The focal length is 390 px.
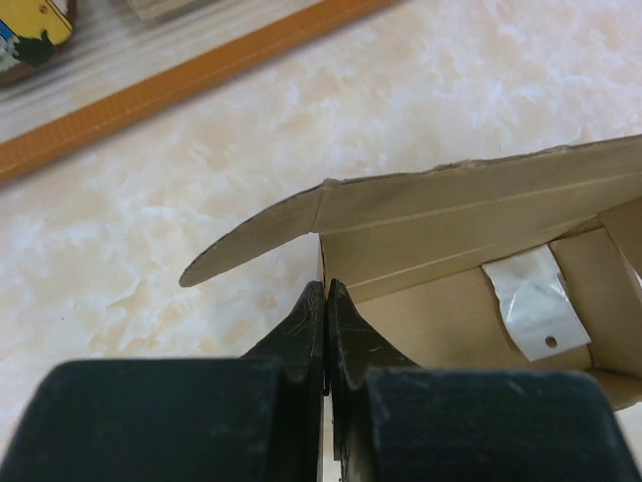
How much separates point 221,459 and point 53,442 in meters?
0.01

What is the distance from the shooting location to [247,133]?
0.917ft

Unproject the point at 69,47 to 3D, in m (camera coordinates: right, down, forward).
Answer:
(-0.181, -0.137, 0.274)

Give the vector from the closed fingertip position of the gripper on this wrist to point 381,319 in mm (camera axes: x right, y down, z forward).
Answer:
(35, 31, 105)

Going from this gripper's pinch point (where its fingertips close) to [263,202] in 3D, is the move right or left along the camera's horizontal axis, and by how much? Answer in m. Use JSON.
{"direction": "left", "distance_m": 0.044}

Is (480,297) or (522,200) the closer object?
(522,200)

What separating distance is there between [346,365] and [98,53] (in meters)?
0.31

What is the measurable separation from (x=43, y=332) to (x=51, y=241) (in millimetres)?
57

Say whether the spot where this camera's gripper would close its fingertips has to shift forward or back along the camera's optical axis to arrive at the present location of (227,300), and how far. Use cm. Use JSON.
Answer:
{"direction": "forward", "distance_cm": 10.1}

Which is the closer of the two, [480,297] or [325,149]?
[480,297]

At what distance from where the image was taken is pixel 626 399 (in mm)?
218

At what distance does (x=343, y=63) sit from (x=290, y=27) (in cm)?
4.9

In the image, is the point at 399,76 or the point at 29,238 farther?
the point at 399,76

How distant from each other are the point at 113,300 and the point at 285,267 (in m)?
0.11

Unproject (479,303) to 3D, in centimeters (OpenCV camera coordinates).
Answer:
(10.3, 4.2, 26.2)

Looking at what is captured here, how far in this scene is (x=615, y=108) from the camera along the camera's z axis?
321mm

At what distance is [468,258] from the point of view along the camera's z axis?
23.1 centimetres

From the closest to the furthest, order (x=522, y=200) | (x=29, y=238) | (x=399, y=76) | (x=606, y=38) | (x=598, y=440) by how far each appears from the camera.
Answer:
1. (x=598, y=440)
2. (x=522, y=200)
3. (x=29, y=238)
4. (x=399, y=76)
5. (x=606, y=38)

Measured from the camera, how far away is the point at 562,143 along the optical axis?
30.8cm

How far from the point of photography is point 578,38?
336 millimetres

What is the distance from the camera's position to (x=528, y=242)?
23.7cm

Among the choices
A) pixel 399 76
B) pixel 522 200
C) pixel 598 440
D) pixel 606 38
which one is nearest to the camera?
pixel 598 440

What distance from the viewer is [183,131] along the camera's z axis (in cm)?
27.4

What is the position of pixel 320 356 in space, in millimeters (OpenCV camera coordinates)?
(-1, 24, 81)

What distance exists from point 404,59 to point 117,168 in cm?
22.9

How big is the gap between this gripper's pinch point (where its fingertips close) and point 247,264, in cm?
11.9

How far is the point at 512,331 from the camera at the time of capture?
258 mm
